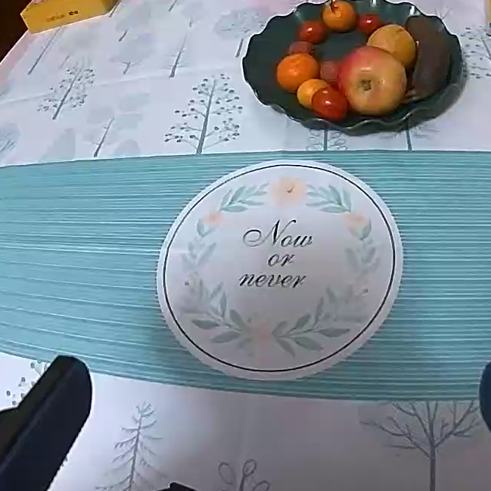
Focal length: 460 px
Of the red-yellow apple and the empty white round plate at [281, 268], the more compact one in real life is the red-yellow apple.
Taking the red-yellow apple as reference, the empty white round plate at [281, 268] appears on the left side in the photo.
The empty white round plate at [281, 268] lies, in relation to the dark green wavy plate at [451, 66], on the left side of it in the image.
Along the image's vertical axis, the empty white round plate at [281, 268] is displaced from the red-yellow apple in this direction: down.
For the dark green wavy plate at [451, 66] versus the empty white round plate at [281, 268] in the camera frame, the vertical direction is up.
